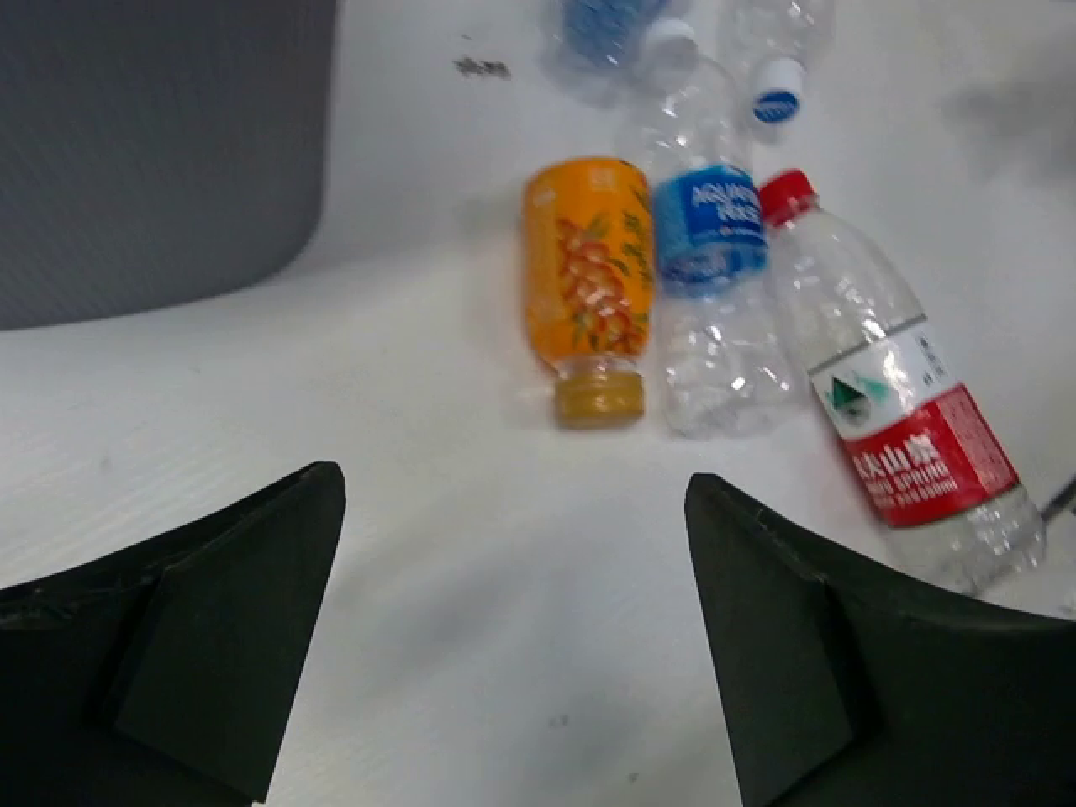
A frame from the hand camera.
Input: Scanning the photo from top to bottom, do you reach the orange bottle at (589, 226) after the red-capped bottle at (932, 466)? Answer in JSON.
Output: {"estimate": "no"}
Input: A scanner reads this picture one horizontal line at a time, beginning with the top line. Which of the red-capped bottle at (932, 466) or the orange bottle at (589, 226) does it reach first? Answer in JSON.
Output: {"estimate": "the orange bottle"}
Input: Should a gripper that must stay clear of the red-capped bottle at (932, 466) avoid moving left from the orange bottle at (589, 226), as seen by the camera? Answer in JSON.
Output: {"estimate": "no"}
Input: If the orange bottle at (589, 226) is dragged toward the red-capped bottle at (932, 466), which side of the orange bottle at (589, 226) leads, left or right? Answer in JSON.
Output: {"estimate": "right"}
